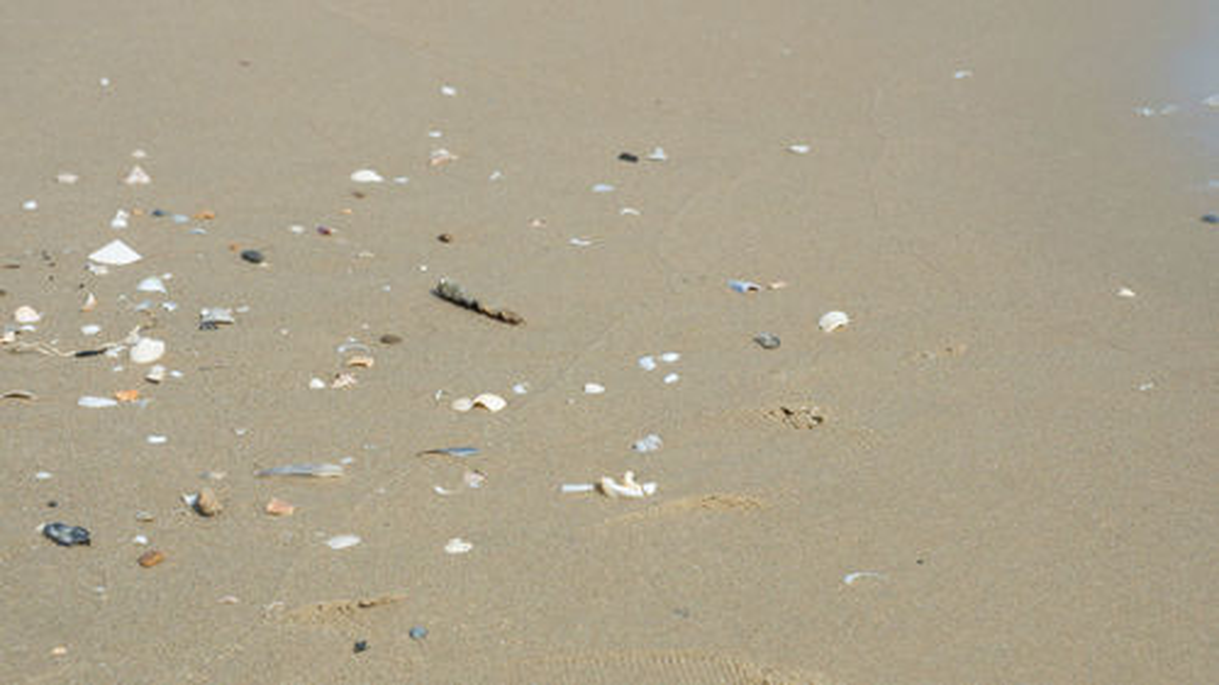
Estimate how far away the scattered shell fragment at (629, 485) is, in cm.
285.7
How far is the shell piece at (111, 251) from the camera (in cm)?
385.9
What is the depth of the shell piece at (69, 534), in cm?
260.9
